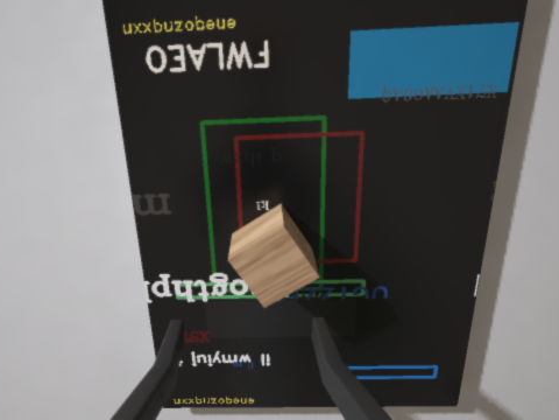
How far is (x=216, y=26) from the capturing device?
16.0 centimetres

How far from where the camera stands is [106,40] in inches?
6.64

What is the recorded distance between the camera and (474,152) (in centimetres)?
18.3

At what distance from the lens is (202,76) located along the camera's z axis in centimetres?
16.7

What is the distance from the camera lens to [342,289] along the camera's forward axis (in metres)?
0.20

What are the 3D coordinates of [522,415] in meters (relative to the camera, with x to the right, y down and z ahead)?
(0.138, 0.118, 0.250)

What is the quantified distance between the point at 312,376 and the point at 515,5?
0.19m

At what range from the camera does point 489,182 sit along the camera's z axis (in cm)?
18.8

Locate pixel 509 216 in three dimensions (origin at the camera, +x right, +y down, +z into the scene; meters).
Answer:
(0.108, 0.003, 0.205)

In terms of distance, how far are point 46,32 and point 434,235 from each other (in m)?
0.19

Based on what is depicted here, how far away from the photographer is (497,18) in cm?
16.5

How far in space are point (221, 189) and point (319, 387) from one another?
123mm

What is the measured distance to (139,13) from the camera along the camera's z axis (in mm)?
157
